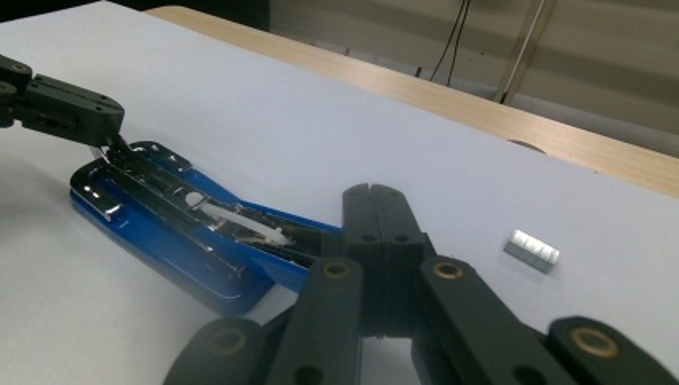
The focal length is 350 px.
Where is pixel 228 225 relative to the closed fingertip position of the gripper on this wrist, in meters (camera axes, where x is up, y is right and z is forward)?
(-0.006, -0.056, 0.037)

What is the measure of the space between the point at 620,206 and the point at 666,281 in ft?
0.185

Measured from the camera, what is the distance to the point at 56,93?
0.166 metres

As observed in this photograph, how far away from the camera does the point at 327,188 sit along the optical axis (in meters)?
0.217

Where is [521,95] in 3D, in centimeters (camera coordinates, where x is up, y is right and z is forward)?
(36.1, 67.7, 127.8)

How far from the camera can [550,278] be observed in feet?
0.579

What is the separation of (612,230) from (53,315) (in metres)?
0.292

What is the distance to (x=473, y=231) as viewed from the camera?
0.197m

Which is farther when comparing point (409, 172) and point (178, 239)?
point (409, 172)

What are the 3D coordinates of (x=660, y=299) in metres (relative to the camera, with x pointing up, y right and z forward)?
(-0.052, 0.160, 0.171)

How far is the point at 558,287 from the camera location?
0.172m

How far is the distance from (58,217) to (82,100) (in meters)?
0.067

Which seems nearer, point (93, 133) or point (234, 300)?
point (234, 300)

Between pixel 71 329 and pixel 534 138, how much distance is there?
34.9 centimetres

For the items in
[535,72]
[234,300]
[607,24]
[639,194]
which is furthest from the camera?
[535,72]

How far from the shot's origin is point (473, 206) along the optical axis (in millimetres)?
213

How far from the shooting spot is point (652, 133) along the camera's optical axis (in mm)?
1124

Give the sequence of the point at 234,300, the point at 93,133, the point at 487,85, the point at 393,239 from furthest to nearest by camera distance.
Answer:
the point at 487,85 → the point at 93,133 → the point at 234,300 → the point at 393,239

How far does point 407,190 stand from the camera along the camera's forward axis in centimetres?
22.0

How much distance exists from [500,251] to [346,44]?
1431 millimetres

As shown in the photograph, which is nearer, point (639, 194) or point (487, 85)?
point (639, 194)

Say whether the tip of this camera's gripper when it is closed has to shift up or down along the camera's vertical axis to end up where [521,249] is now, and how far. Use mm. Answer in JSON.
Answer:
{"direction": "down", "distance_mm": 21}

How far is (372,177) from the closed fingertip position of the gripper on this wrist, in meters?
0.116

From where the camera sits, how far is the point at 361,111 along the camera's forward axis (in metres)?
0.287

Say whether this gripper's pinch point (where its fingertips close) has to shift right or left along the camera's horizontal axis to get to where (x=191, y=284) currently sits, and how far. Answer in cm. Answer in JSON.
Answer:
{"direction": "left", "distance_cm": 7.5}

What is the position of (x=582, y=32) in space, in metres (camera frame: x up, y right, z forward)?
(0.502, 0.766, 1.081)
